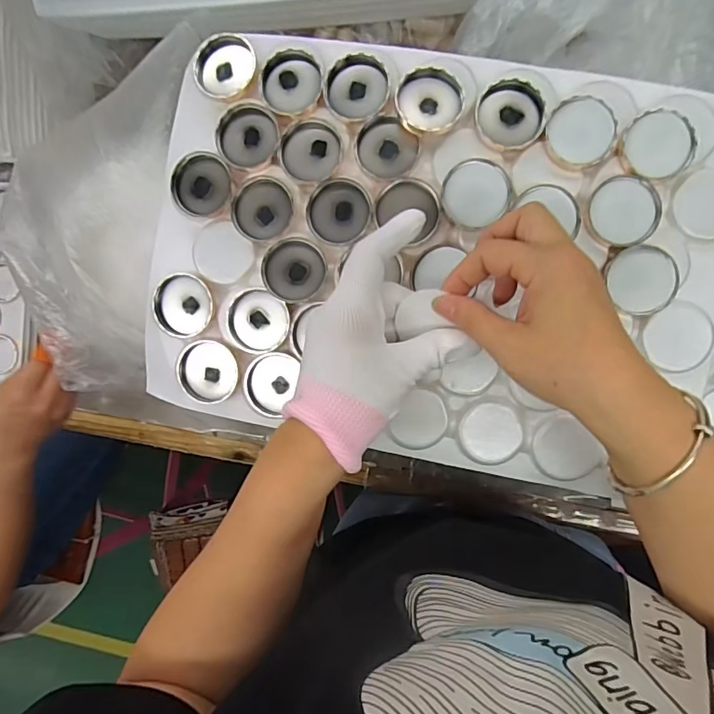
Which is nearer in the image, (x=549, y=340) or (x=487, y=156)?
(x=549, y=340)

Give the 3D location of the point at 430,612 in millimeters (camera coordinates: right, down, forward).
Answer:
(39, 135, 256)

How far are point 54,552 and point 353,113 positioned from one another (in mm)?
867

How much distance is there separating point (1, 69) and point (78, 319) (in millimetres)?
291

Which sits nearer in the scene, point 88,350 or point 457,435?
point 457,435

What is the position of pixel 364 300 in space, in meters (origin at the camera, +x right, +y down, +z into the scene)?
(0.005, -0.032, 0.276)

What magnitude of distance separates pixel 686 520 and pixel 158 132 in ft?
1.55

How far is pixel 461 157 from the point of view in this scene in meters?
0.35

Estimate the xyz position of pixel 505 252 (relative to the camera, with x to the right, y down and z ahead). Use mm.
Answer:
(79, -55, 257)

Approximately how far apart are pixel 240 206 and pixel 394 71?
149 mm

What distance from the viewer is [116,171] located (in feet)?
1.47

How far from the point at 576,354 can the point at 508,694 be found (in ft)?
0.48

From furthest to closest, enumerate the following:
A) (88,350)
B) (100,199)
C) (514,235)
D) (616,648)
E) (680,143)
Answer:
(88,350), (100,199), (680,143), (514,235), (616,648)

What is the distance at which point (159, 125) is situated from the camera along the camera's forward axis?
16.60 inches

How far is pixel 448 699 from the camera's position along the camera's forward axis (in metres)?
0.20

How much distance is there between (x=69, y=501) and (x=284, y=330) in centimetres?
66.6

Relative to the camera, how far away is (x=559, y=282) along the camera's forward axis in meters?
0.24

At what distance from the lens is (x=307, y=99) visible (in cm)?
36.5

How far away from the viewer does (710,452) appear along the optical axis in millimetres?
233

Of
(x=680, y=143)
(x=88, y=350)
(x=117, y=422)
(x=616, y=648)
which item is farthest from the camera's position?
(x=117, y=422)

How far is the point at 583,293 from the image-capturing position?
233 millimetres

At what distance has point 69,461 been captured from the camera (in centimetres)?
74.9

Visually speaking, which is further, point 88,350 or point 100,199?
point 88,350
